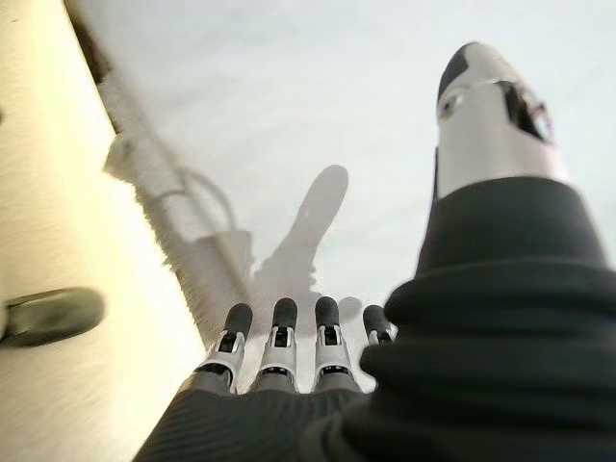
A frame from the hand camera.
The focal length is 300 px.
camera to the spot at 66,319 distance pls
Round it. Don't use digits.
Thirty-five centimetres
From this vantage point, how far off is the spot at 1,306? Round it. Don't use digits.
Thirty-three centimetres
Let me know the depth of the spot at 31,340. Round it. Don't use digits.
Thirty-four centimetres
